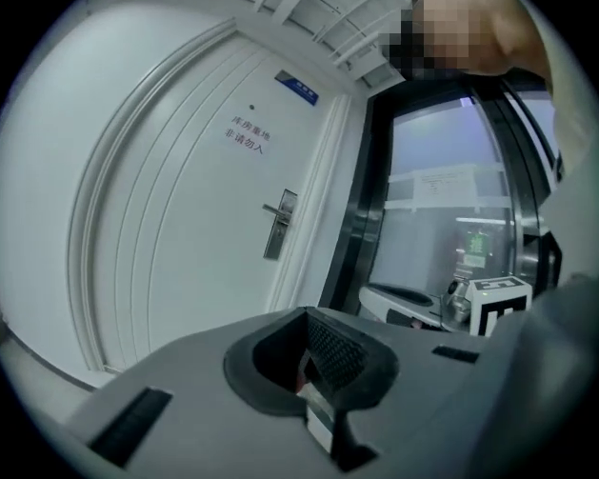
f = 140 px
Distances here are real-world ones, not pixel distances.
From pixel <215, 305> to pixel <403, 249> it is eighty-nine centimetres.
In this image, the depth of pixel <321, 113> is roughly seventy-one centimetres.
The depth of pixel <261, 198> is fifty-nine centimetres.
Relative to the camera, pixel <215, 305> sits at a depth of fifty-one centimetres.
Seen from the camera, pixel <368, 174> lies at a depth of eighty-one centimetres.
